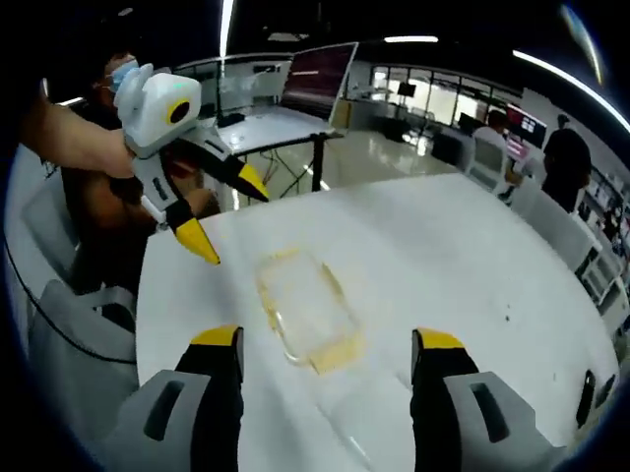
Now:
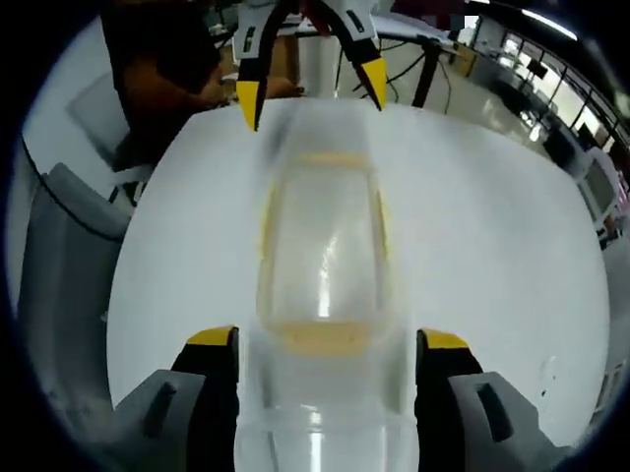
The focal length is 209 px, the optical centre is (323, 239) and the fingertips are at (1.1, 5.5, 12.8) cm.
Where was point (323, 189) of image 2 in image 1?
[289, 277]
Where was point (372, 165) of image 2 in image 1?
[311, 248]
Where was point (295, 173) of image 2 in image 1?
[266, 272]
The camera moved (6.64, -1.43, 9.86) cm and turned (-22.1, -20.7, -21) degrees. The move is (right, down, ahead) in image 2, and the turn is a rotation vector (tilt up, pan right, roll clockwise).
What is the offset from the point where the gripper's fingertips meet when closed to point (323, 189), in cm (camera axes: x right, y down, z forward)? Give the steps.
Match in image 1: (289, 277)
Lens distortion: small
Corrected for the turn = (289, 277) rotated by (22.1, 20.7, 21) degrees = (368, 195)
Shift in x = 368 − 323 = 45 px
Pixels from centre = 368 − 323 = 45 px
Depth = (focal length × move right − pixels from centre × move ahead) / shift = (209 × 6.64 − 45 × 9.86) / 45 = (1387.76 − 443.7) / 45 = 944.06 / 45 = 21.0 cm
Right of the camera = (x − centre x) × depth / focal length = (323 − 323) × 21.0 / 209 = 0.0 cm
Down from the camera = (y − centre y) × depth / focal length = (189 − 239) × 21.0 / 209 = -5.0 cm
Offset = (right, down, depth) − fingertips = (0.0, -5.0, 21.0) − (1.1, 5.5, 12.8) = (-1.1, -10.5, 8.2) cm
Between the fingers? no
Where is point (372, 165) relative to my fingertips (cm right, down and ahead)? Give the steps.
Match in image 1: (311, 248)
Lens distortion: too large to triangulate
Estimated depth ≈ 22.9 cm
Right of the camera ≈ 5.7 cm
Down from the camera ≈ -8.6 cm
Offset = (right, down, depth) − fingertips = (5.7, -8.6, 22.9) − (1.1, 5.5, 12.8) = (4.6, -14.1, 10.1) cm
Between the fingers? no
